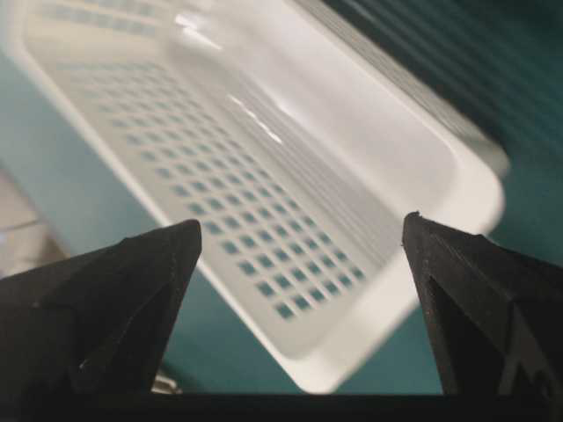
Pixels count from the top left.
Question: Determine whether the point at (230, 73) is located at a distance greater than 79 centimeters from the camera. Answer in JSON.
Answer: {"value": false}

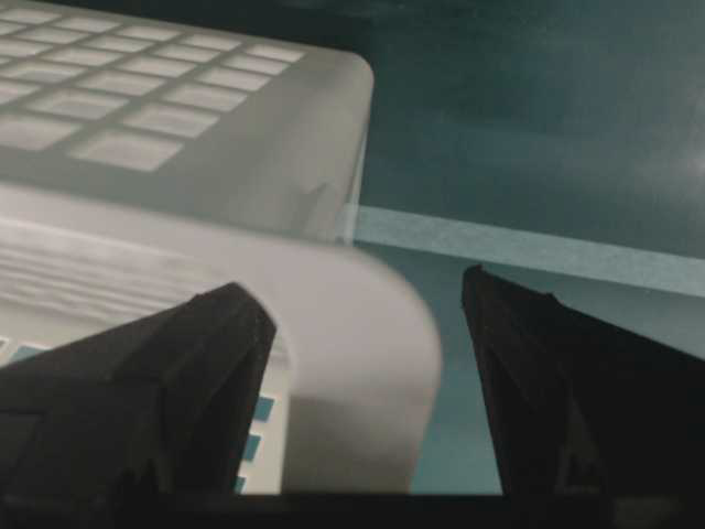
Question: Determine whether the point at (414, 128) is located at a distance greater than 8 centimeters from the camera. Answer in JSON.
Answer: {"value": true}

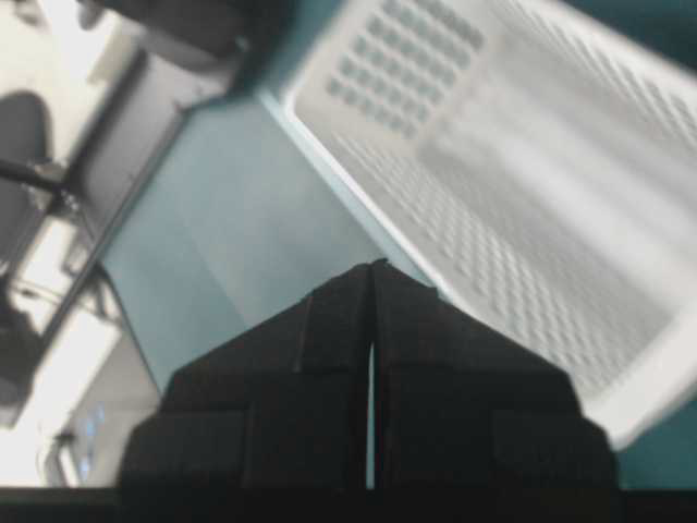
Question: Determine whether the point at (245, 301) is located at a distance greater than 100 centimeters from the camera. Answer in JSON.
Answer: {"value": false}

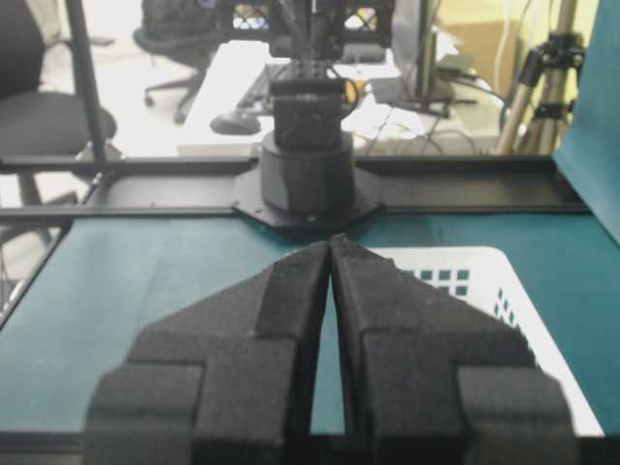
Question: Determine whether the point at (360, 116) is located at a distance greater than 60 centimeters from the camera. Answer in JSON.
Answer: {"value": true}

